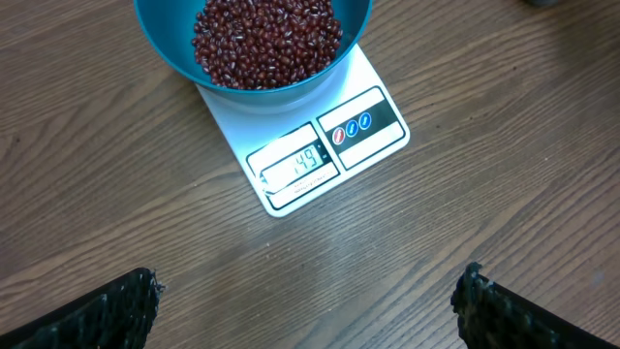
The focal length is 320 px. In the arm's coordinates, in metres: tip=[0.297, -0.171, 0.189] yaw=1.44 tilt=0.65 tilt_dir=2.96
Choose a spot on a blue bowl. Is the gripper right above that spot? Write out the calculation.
Blue bowl: pixel (167, 15)
Spot straight below the gripper: (300, 254)
Gap right in the image ≈ -0.110 m
Gap up in the image ≈ 0.184 m
Image right, in the arm's axes = (cos(yaw), sin(yaw)) = (cos(1.44), sin(1.44)) = (0.130, 0.991)
Image up, in the arm's axes = (-sin(yaw), cos(yaw)) = (-0.991, 0.130)
Move = gap right × image right + gap up × image up = -0.110 × (0.130, 0.991) + 0.184 × (-0.991, 0.130) = (-0.197, -0.085) m
New position = tip + move = (0.297, -0.171) + (-0.197, -0.085) = (0.100, -0.256) m
Length of the move = √((-0.197)² + (-0.085)²) = 0.215 m
Lined up (within 0.02 m)? 0.215 ≥ 0.02, so no
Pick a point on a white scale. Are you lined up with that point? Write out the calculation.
White scale: pixel (304, 143)
Spot straight below the gripper: (300, 254)
Gap right in the image ≈ 0.001 m
Gap up in the image ≈ 0.098 m
Image right, in the arm's axes = (cos(yaw), sin(yaw)) = (cos(1.44), sin(1.44)) = (0.130, 0.991)
Image up, in the arm's axes = (-sin(yaw), cos(yaw)) = (-0.991, 0.130)
Move = gap right × image right + gap up × image up = 0.001 × (0.130, 0.991) + 0.098 × (-0.991, 0.130) = (-0.097, 0.014) m
New position = tip + move = (0.297, -0.171) + (-0.097, 0.014) = (0.200, -0.157) m
Length of the move = √((-0.097)² + 0.014²) = 0.098 m
Lined up (within 0.02 m)? 0.098 ≥ 0.02, so no
